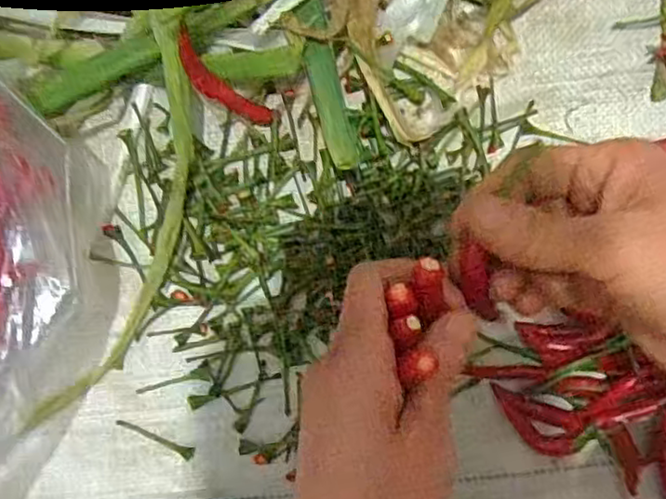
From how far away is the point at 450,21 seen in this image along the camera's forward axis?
0.37 metres

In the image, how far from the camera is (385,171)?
37.6 cm

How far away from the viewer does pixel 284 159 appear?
38.1cm

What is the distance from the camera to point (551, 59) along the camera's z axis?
1.238ft

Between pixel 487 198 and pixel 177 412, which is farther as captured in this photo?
pixel 177 412

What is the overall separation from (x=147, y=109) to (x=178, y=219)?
63 mm

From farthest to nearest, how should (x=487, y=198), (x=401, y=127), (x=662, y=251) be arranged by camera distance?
(x=401, y=127), (x=487, y=198), (x=662, y=251)

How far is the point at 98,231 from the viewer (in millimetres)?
384

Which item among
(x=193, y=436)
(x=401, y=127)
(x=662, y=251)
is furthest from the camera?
(x=193, y=436)

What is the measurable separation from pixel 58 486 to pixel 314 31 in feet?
0.97

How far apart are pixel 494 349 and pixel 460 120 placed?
130mm

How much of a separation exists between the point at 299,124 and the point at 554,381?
0.20 meters

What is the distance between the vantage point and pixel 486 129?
1.243 feet

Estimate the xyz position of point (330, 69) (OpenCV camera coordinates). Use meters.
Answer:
(-0.001, -0.089, 0.336)

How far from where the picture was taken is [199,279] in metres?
0.39

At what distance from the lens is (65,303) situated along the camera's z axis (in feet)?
1.04

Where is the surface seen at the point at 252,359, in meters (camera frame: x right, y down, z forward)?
(-0.046, 0.063, 0.391)

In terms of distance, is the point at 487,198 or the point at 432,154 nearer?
the point at 487,198

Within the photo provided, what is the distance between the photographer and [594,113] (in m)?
0.38

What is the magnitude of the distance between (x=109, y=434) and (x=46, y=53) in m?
0.21

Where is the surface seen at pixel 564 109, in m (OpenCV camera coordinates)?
(0.129, -0.078, 0.382)

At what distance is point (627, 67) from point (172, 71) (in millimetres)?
246
